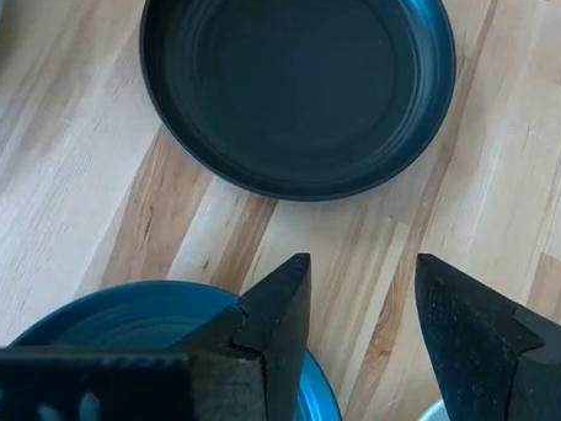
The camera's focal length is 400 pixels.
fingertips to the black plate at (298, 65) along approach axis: 7.3 in
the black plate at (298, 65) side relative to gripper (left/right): Left
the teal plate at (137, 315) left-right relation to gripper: Left
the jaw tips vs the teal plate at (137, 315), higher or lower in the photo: Higher
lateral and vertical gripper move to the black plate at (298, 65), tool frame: 1.3 in left, then 2.0 in up
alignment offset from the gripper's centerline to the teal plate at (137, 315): 4.7 in left, then 3.1 in down
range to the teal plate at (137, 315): 8.6 in
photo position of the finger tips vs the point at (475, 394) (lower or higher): Higher
